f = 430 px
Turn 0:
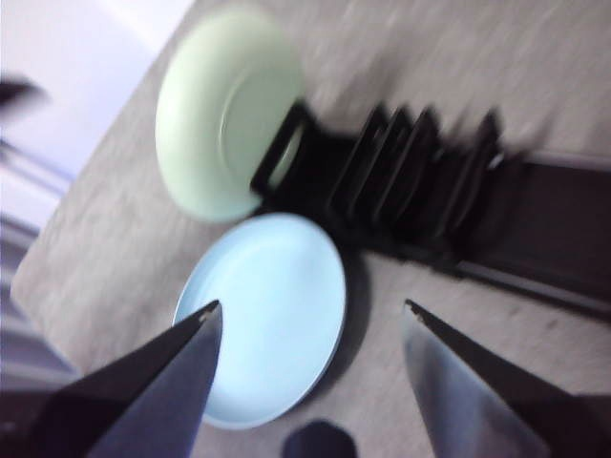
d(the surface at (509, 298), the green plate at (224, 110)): 262 mm
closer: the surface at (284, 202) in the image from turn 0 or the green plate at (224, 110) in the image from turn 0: the green plate at (224, 110) in the image from turn 0
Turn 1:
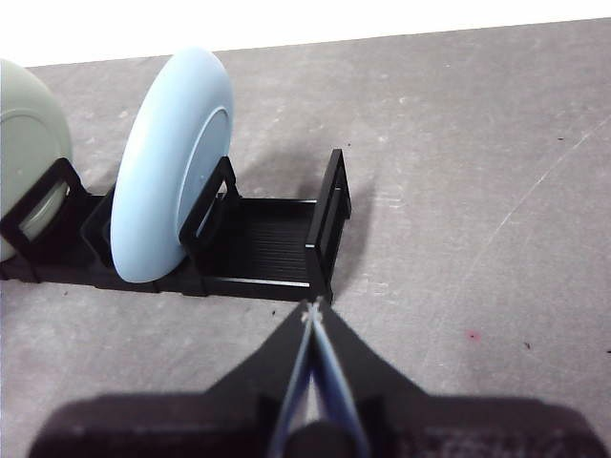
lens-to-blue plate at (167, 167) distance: 283 mm
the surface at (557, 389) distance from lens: 286 mm
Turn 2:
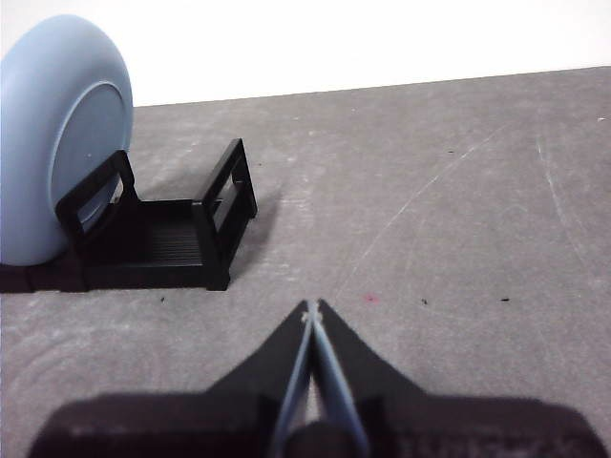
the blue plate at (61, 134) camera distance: 290 mm
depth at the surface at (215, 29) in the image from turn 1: 756 mm
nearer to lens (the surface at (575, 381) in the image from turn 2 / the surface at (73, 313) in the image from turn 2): the surface at (575, 381) in the image from turn 2
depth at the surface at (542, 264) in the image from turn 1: 353 mm
